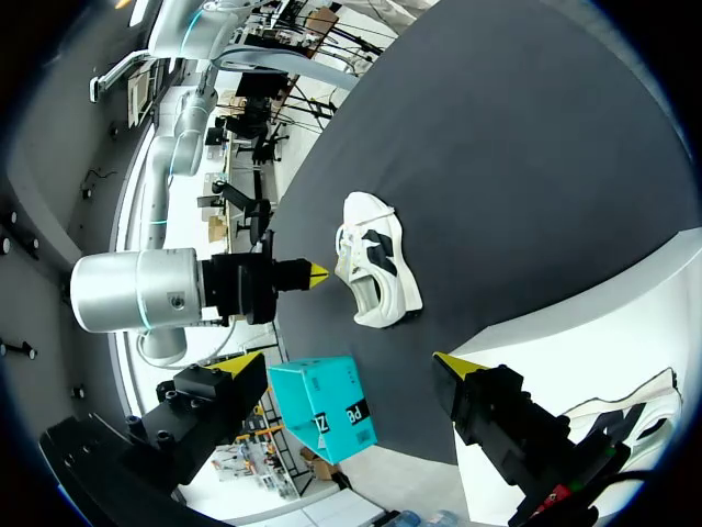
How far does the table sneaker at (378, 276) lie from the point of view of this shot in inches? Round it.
16

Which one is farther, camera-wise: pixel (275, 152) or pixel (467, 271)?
pixel (275, 152)

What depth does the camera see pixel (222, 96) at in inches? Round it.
95

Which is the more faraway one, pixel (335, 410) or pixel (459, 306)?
pixel (335, 410)

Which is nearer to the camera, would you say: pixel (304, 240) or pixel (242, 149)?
pixel (304, 240)

